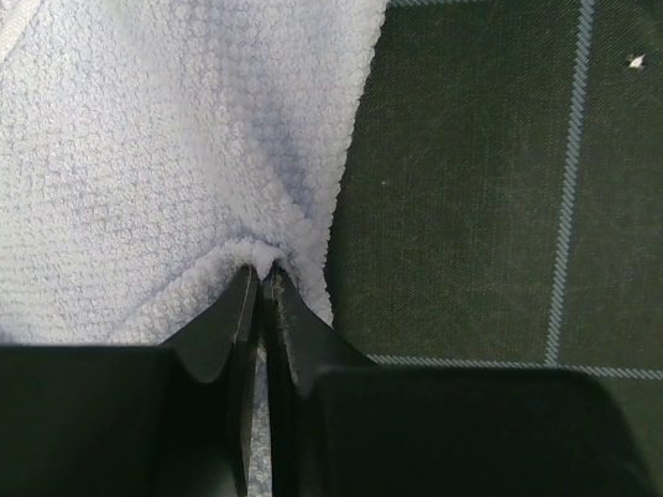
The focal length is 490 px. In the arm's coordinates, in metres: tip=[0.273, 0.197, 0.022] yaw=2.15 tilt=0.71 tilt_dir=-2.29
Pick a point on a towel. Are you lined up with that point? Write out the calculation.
Towel: pixel (150, 88)
Going straight down, the gripper lands at: (260, 281)
Gap right in the image ≈ -0.037 m
Gap up in the image ≈ 0.058 m
Image right, in the arm's axes = (cos(yaw), sin(yaw)) = (cos(2.15), sin(2.15)) = (-0.547, 0.837)
Image up, in the arm's axes = (-sin(yaw), cos(yaw)) = (-0.837, -0.547)
Move = gap right × image right + gap up × image up = -0.037 × (-0.547, 0.837) + 0.058 × (-0.837, -0.547) = (-0.028, -0.063) m
New position = tip + move = (0.273, 0.197) + (-0.028, -0.063) = (0.245, 0.134) m
Length of the move = √((-0.028)² + (-0.063)²) = 0.069 m
Lined up (within 0.02 m)? 0.069 ≥ 0.02, so no
